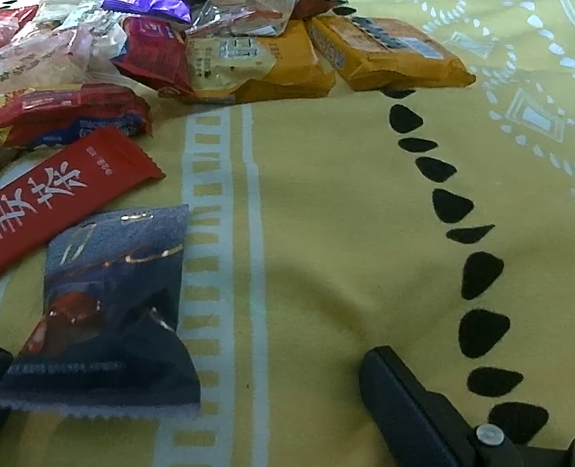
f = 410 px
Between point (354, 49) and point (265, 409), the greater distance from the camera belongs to point (354, 49).
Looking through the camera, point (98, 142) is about 13.2 centimeters away.
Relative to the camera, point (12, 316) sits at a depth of 9.4 centimeters.
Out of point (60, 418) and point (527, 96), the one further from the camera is point (527, 96).
